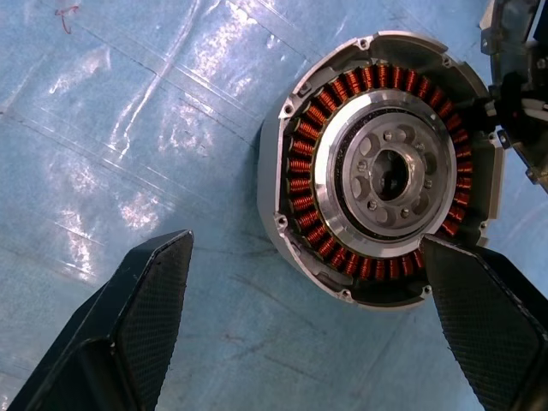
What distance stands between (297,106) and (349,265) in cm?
5.9

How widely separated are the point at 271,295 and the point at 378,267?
0.147ft

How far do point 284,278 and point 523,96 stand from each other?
109 mm

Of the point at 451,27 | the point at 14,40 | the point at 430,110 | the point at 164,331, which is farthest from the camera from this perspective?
the point at 451,27

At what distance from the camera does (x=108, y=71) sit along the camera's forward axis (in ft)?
0.377

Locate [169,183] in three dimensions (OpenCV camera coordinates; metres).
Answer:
(-0.036, -0.009, 0.125)

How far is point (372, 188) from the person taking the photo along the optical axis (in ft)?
0.399

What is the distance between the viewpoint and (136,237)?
0.404 feet

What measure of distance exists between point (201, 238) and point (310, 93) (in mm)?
67

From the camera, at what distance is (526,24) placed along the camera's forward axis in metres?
0.106

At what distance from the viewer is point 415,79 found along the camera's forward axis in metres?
0.125

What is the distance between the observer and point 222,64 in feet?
0.414

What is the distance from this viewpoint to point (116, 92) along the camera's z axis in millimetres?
116

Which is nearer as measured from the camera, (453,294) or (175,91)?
(453,294)

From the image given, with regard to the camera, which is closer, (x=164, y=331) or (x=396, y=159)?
(x=164, y=331)

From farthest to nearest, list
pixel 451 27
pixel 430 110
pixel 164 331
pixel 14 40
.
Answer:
1. pixel 451 27
2. pixel 430 110
3. pixel 14 40
4. pixel 164 331

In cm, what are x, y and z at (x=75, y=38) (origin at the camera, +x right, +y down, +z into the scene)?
(-6.4, -5.7, 11.1)

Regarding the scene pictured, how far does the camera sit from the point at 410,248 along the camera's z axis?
0.414 ft

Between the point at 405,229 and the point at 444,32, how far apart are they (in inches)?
3.83

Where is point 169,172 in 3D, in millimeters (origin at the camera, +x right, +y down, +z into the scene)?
(-37, -13, 124)

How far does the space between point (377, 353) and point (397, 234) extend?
6.9 centimetres

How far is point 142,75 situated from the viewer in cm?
11.8
